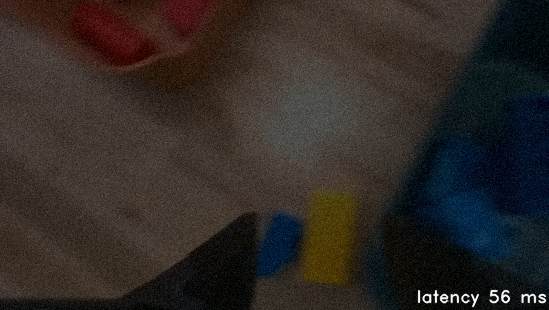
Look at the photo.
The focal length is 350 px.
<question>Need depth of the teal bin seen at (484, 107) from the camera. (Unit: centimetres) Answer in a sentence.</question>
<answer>The range from the camera to the teal bin seen at (484, 107) is 24.9 cm.</answer>
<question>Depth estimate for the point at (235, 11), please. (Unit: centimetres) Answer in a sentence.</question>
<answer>The point at (235, 11) has a depth from the camera of 27.0 cm.</answer>
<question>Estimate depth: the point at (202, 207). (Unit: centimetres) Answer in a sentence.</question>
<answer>The point at (202, 207) is at a depth of 27.1 cm.</answer>
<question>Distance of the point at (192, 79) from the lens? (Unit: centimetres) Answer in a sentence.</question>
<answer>The depth of the point at (192, 79) is 28.0 cm.</answer>
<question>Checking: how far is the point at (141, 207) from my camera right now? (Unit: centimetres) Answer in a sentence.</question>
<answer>The range from the camera to the point at (141, 207) is 27.7 cm.</answer>
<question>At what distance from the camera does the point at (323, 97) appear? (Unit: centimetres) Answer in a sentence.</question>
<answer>From the look of it, the point at (323, 97) is 26.8 cm from the camera.</answer>
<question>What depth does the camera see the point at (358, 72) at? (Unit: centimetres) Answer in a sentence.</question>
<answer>The point at (358, 72) sits 26.6 cm from the camera.</answer>
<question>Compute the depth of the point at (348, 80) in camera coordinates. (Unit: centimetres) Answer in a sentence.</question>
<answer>Along the camera's viewing axis, the point at (348, 80) is 26.7 cm out.</answer>
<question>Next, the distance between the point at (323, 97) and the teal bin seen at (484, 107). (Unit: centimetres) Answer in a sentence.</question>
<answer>The actual distance between the point at (323, 97) and the teal bin seen at (484, 107) is close to 11.6 cm.</answer>
